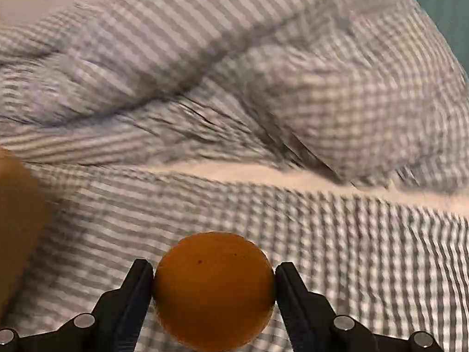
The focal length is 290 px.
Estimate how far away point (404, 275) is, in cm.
31.9
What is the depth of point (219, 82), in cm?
42.2
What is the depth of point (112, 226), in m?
0.401
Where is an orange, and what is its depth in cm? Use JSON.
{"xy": [213, 284], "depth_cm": 10.6}
